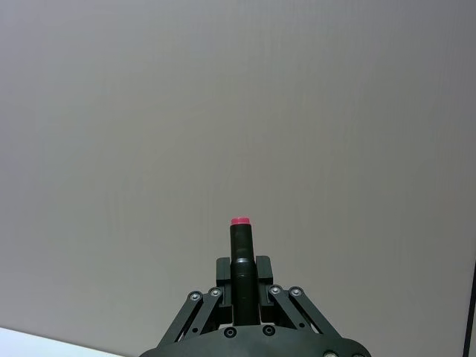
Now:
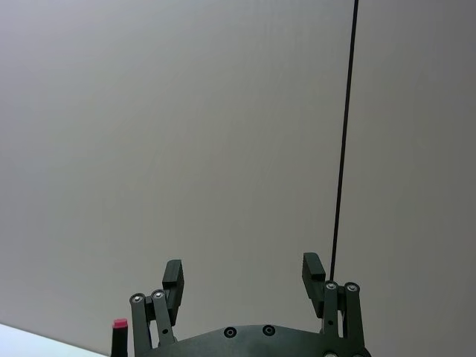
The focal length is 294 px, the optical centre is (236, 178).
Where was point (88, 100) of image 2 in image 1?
[107, 29]
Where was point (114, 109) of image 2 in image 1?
[148, 39]
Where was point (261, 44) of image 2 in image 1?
out of view
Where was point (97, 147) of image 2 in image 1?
[124, 95]
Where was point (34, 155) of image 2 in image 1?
[35, 113]
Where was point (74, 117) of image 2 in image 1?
[88, 55]
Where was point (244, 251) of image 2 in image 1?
[349, 223]
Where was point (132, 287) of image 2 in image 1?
[184, 280]
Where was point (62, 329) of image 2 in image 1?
[90, 336]
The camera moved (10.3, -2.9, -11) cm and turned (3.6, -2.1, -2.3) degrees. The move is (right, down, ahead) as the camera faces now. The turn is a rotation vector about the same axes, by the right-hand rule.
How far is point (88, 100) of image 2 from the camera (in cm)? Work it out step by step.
Match in image 1: (107, 29)
Lens distortion: small
Without the rotation = (107, 29) rotated by (-3.6, 2.1, 2.3) degrees = (129, 49)
Disparity in y = 49 - 100 = -51 px
Pixels from centre = 49 - 178 = -129 px
Depth = (focal length · move down - pixels from centre · move ahead) / disparity = (294 · (-2.9) - (-129) · (-11)) / (-51) = (-852.6 - 1419) / (-51) = -2271.6 / (-51) = 44.5 cm
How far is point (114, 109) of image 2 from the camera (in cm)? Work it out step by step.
Match in image 1: (148, 39)
Lens distortion: small
Without the rotation = (148, 39) rotated by (-3.6, 2.1, 2.3) degrees = (167, 59)
Disparity in x = 167 - 114 = 53 px
Pixels from centre = 167 - 236 = -69 px
Depth = (focal length · move right - pixels from centre · move ahead) / disparity = (294 · 10.3 - (-69) · (-11)) / 53 = (3028.2 - 759) / 53 = 2269.2 / 53 = 42.8 cm
